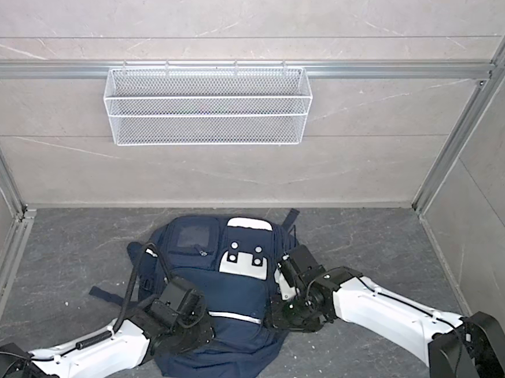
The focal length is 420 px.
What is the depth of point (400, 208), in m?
1.258
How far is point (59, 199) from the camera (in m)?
1.260
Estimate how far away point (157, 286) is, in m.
0.981
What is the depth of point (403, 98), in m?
1.011
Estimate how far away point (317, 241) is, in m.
1.153
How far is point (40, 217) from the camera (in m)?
1.217
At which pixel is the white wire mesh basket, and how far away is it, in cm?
(253, 111), 89.7 cm
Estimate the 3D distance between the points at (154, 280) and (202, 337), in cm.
25.9
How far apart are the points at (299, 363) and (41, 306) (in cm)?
62.6
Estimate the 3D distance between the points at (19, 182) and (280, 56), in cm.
78.9
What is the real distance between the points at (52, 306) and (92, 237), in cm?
22.9
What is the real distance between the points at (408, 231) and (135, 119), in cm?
80.6
